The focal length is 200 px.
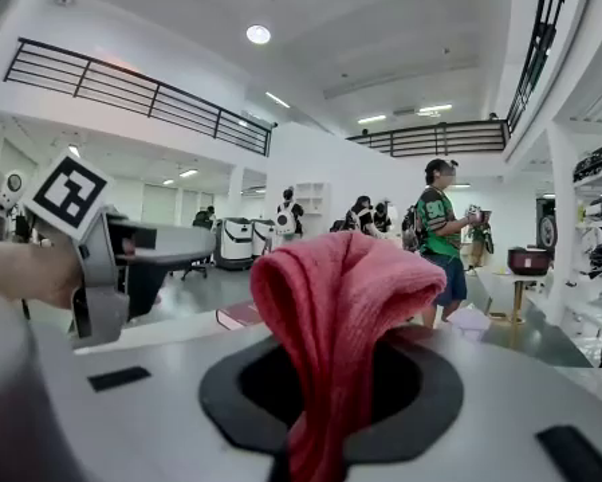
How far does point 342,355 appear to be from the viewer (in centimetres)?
7.5

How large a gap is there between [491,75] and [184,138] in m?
7.49

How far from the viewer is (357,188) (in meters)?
3.67

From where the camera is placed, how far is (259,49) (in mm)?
3908

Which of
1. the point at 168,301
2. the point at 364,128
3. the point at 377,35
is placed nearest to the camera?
the point at 168,301

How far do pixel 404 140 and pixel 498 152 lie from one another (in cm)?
235.6

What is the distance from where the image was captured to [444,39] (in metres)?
2.61

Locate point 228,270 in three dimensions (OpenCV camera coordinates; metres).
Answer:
(-1.525, 0.630, 4.257)

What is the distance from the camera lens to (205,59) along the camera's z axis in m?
3.62

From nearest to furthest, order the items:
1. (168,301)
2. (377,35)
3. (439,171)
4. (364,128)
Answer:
1. (439,171)
2. (168,301)
3. (377,35)
4. (364,128)

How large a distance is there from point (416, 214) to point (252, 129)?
5.05 metres

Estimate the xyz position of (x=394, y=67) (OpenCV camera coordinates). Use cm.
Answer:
(248.0, -486.2, 402.1)

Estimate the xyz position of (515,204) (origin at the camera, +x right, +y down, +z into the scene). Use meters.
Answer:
(5.346, -0.754, 3.293)

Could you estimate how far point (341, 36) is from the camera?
3.49 meters

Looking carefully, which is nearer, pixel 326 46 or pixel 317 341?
pixel 317 341

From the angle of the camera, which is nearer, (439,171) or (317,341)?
(317,341)

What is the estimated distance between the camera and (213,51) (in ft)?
11.86

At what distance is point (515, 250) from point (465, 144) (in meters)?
3.88

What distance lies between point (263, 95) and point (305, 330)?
658.2cm

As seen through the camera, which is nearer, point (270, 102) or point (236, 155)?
point (236, 155)

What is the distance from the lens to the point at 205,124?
159.91 inches

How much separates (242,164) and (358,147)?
9.225 ft

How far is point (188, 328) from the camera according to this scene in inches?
22.43
